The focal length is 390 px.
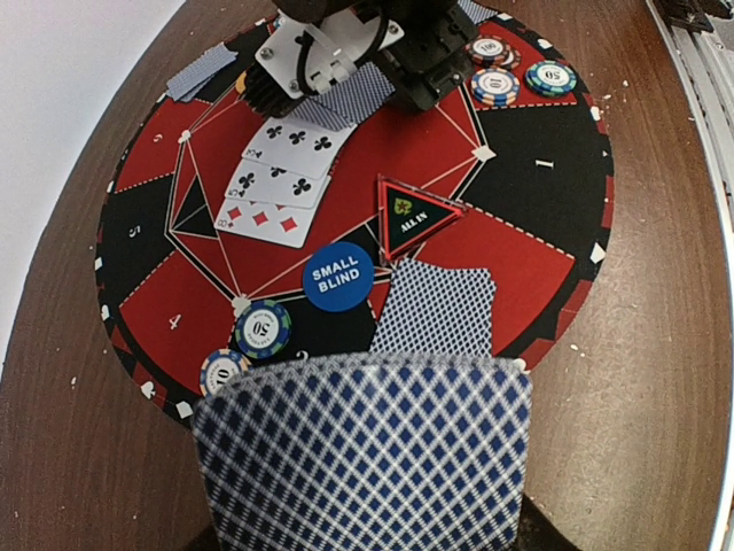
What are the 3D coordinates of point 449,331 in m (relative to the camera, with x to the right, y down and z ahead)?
(0.043, 0.026, 0.227)

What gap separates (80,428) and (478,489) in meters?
0.36

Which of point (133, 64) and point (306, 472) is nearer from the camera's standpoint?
point (306, 472)

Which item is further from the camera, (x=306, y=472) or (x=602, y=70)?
(x=602, y=70)

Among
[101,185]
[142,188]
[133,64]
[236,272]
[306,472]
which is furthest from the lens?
[133,64]

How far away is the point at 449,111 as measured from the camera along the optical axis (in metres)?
0.28

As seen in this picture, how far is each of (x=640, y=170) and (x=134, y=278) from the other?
424 mm

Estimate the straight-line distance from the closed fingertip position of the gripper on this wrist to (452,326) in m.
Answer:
0.14

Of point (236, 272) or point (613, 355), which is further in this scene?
point (236, 272)

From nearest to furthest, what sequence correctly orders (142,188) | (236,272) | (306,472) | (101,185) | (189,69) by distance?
(306,472) < (236,272) < (142,188) < (101,185) < (189,69)

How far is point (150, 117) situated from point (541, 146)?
415 millimetres

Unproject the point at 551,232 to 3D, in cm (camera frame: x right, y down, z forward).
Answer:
(11.4, -3.6, 23.5)

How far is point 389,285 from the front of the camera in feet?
0.80

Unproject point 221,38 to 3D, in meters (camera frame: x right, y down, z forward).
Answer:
(-0.201, -0.321, 0.401)

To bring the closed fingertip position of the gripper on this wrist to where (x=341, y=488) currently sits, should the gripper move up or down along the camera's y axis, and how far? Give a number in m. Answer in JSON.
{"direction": "up", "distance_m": 0.019}

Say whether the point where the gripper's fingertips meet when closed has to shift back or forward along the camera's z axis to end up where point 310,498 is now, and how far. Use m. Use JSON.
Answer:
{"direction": "back", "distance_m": 0.035}

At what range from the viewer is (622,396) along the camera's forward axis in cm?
19.5

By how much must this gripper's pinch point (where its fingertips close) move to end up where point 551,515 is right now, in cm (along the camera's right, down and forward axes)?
(10.0, 8.0, 9.0)

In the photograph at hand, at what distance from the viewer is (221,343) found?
0.841ft

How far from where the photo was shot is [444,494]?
0.06 meters

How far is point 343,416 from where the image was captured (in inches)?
2.30

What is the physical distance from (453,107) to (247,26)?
12.44 inches

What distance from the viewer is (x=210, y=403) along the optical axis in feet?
0.18

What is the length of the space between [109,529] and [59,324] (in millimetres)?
211

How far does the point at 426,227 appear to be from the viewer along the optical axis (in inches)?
9.81

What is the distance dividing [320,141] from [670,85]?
0.33 metres

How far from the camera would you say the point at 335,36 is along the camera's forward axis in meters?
0.17
